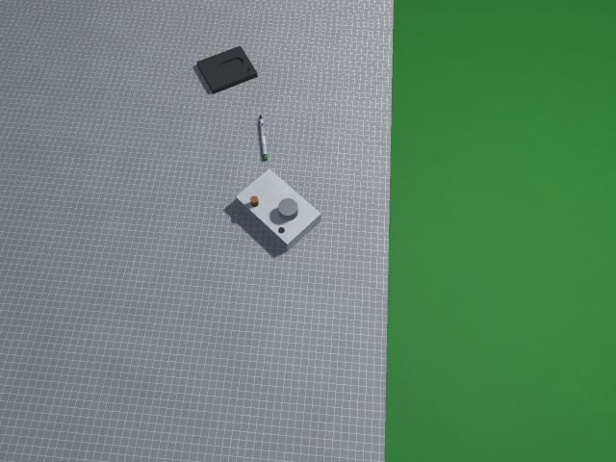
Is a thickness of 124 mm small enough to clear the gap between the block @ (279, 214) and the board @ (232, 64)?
yep
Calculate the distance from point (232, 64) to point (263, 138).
~182 mm
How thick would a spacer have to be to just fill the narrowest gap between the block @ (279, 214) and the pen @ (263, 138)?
~33 mm
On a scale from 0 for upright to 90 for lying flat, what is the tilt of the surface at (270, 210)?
~90°
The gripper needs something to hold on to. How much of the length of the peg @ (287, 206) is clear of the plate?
~18 mm
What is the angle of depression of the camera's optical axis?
~65°
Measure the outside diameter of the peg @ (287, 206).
~30 mm
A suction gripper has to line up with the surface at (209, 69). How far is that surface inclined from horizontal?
~0°
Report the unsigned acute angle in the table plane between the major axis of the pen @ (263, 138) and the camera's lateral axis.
~83°
